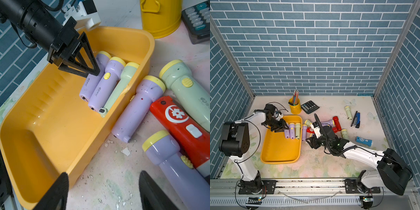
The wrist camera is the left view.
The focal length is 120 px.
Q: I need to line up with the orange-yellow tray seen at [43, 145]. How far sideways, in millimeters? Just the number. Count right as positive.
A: -148
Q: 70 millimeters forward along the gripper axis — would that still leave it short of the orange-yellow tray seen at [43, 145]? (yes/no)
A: Yes.
